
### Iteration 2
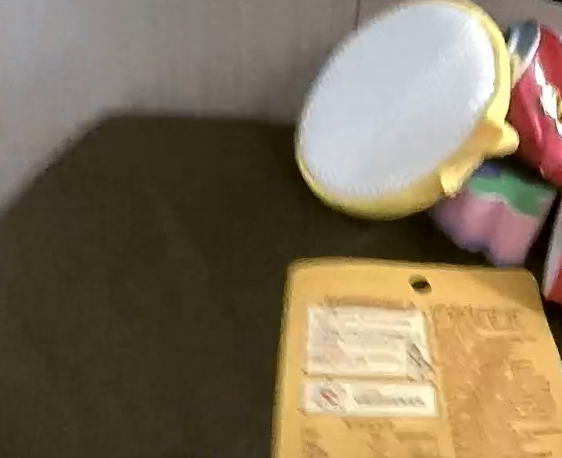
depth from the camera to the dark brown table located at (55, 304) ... 176 millimetres
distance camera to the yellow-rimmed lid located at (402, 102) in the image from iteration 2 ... 188 millimetres

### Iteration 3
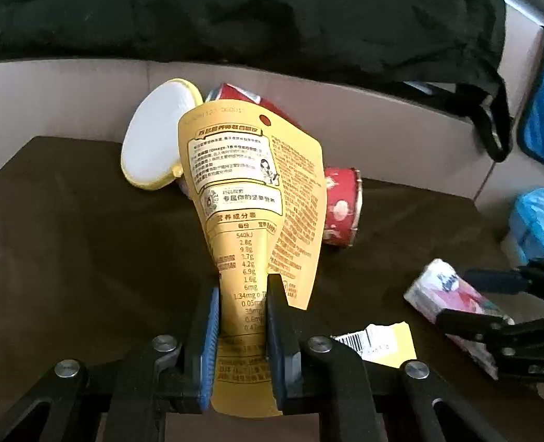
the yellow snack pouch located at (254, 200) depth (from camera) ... 118 millimetres
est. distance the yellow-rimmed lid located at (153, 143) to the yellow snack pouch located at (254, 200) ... 188 millimetres
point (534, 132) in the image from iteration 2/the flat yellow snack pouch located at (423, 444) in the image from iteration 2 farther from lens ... point (534, 132) in the image from iteration 2
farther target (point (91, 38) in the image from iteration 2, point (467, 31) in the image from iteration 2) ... point (91, 38) in the image from iteration 2

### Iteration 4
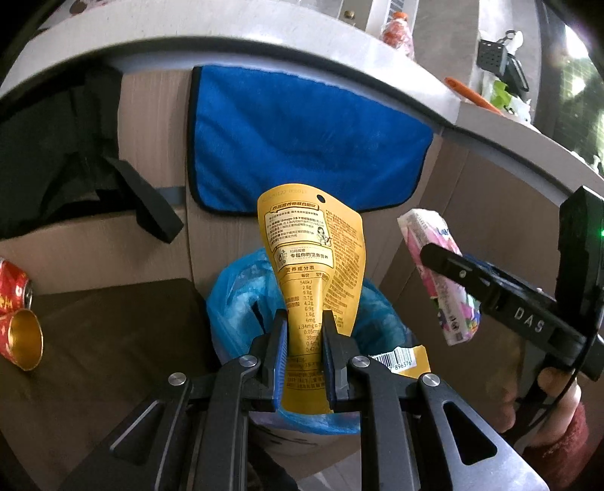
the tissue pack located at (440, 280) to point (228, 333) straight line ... 184 millimetres
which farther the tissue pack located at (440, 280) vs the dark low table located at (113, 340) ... the dark low table
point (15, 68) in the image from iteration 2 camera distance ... 327 millimetres

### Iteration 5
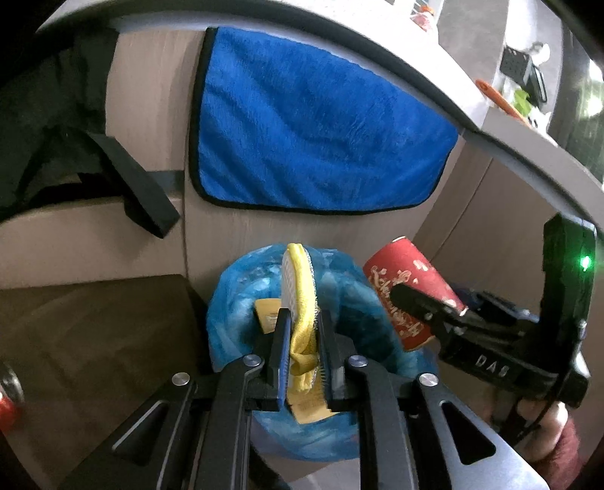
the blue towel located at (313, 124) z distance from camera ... 184 millimetres
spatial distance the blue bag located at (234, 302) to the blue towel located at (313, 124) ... 185 millimetres
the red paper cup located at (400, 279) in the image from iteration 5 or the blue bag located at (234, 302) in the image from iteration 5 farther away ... the blue bag
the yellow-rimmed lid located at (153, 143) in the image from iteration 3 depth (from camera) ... 265 millimetres
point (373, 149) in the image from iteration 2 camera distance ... 198 millimetres
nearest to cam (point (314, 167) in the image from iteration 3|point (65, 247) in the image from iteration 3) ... point (314, 167) in the image from iteration 3
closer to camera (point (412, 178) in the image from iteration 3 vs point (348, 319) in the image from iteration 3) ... point (348, 319) in the image from iteration 3
